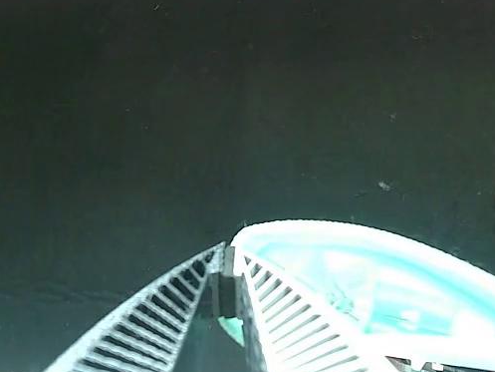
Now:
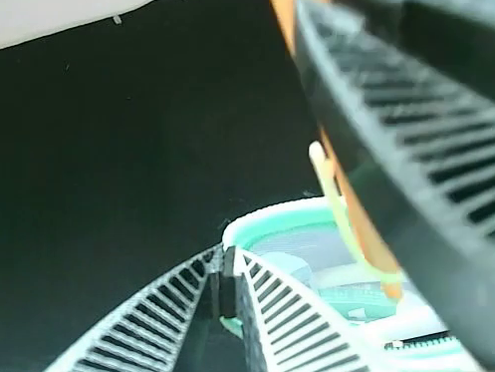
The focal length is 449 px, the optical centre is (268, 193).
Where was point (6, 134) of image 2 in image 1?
[80, 64]
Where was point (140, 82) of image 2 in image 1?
[229, 38]
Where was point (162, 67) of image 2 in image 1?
[254, 27]
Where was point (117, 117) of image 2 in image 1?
[198, 69]
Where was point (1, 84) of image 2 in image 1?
[83, 12]
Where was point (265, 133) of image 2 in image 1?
[349, 114]
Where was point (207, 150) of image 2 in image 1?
[286, 120]
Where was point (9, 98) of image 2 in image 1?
[89, 28]
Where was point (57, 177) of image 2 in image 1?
[126, 118]
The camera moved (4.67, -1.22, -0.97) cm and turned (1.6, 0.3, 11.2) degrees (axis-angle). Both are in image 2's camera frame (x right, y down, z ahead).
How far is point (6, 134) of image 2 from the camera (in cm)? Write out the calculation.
In image 1: (80, 64)
Lens distortion: small
With the camera's turn undone = (80, 64) rotated by (-1.6, -0.3, -11.2) degrees = (58, 116)
Disparity in x = 58 - 6 = 52 px
Pixels from centre = 58 - 268 = -210 px
Depth = (focal length · move right - pixels from centre · move ahead) / disparity = (449 · 4.67 - (-210) · (-0.97)) / 52 = (2096.83 - 203.7) / 52 = 1893.13 / 52 = 36.4 cm
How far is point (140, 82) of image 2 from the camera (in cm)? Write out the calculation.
In image 1: (229, 38)
Lens distortion: small
With the camera's turn undone = (229, 38) rotated by (-1.6, -0.3, -11.2) degrees = (199, 62)
Disparity in x = 199 - 140 = 59 px
Pixels from centre = 199 - 268 = -69 px
Depth = (focal length · move right - pixels from centre · move ahead) / disparity = (449 · 4.67 - (-69) · (-0.97)) / 59 = (2096.83 - 66.93) / 59 = 2029.9 / 59 = 34.4 cm
